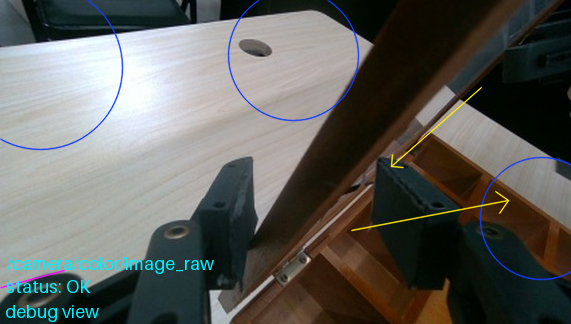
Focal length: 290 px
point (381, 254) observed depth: 24.2 centimetres
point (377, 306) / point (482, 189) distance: 16.5 centimetres
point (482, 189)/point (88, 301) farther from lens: point (482, 189)
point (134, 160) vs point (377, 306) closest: point (377, 306)
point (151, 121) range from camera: 28.4 centimetres
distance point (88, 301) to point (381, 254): 22.3 centimetres
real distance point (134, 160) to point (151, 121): 5.2 centimetres
